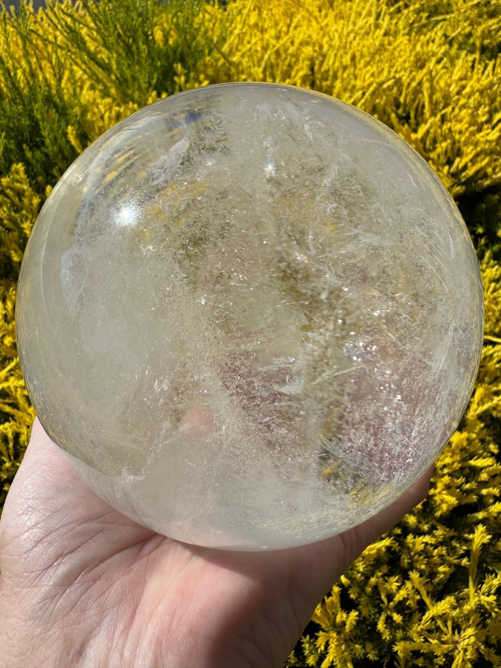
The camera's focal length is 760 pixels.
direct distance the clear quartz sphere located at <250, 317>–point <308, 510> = 6.5 centimetres
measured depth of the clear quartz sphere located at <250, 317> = 22.8 centimetres
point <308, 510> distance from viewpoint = 24.3 centimetres
